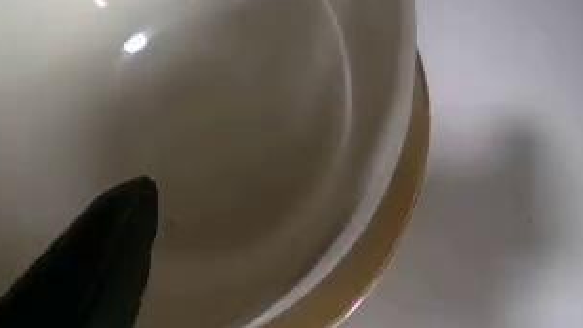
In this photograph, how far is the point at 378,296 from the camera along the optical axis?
0.680ft

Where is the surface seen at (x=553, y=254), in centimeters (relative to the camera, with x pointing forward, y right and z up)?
(18.9, 8.3, -2.9)

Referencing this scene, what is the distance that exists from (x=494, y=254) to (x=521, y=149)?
1.42 inches

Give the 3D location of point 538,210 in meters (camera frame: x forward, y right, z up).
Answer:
(0.195, 0.080, -0.015)

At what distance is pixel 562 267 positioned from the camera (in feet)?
0.614

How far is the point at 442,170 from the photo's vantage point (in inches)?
8.30

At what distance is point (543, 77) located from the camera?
0.206 metres

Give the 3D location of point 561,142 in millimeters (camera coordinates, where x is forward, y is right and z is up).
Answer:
(198, 88, 7)

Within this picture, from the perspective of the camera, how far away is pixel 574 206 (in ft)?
0.626

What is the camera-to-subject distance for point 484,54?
0.216 metres

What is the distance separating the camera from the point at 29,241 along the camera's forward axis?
18.4cm

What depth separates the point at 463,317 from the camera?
195 mm

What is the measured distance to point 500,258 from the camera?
0.643 ft
